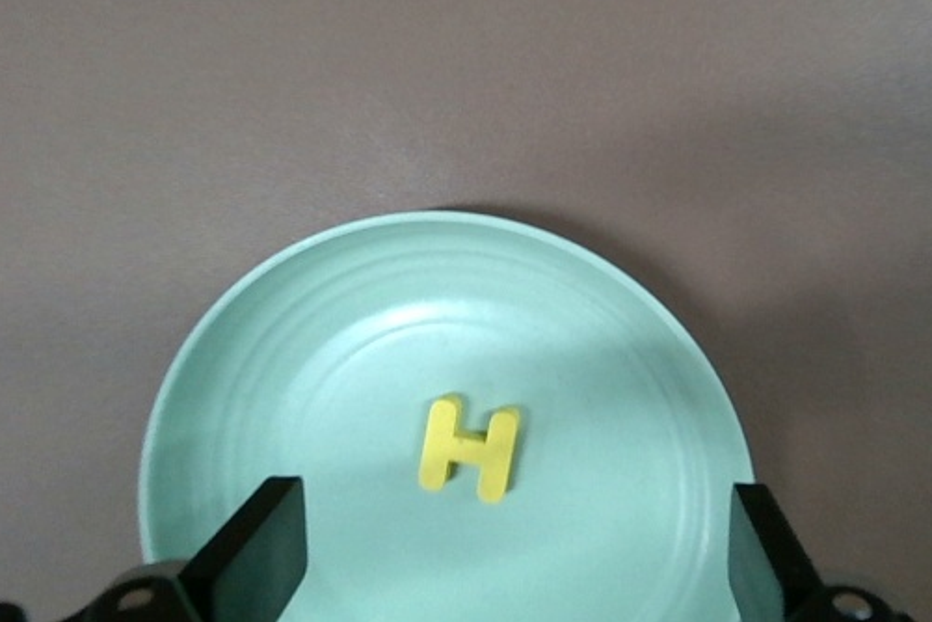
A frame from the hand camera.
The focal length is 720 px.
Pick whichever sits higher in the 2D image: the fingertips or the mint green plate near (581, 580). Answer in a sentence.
The fingertips are higher in the 2D image.
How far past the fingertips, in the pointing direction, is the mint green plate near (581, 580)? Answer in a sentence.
Along where the gripper points, the separation between its tips and the mint green plate near (581, 580) is 0.078 metres.
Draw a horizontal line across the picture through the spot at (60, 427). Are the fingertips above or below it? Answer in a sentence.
The fingertips appear below the spot at (60, 427) in the picture.
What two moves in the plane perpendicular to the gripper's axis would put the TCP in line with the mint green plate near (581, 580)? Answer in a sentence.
In the plane at right angles to the fingers, the tool must move to align with the mint green plate near (581, 580) by 0.016 metres to the right and 0.060 metres down.
